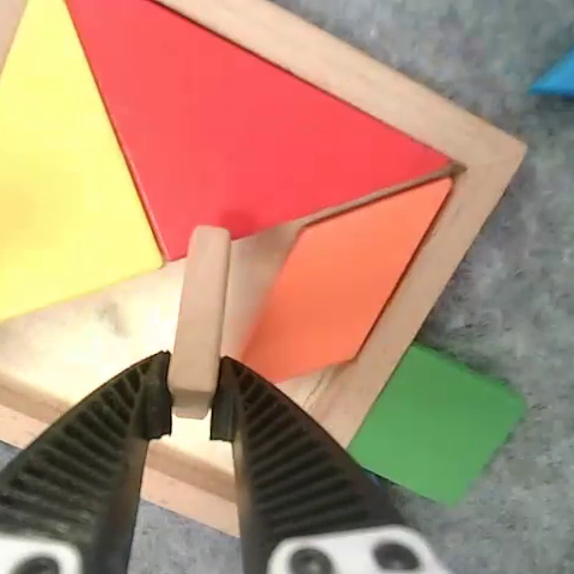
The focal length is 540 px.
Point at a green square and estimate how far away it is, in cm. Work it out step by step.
Pixel: (438, 419)
Opposite edges: (401, 484), (473, 370)
Size in pixels = √((473 − 401)² + (484 − 370)²) = 135 px
Actual size ≈ 3.5 cm
Depth = focal length × actual size / size in pixels = 540 × 3.5 / 135 = 14.0 cm
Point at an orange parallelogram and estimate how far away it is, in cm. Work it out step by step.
Pixel: (348, 281)
Opposite edges: (295, 242), (389, 297)
Size in pixels = √((389 − 295)² + (297 − 242)²) = 109 px
Actual size ≈ 2.6 cm
Depth = focal length × actual size / size in pixels = 540 × 2.6 / 109 = 12.9 cm
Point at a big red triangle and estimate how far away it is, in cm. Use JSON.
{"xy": [240, 120], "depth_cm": 12.0}
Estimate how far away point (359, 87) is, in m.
0.119
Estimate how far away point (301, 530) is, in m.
0.079
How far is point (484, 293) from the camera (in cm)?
13.8
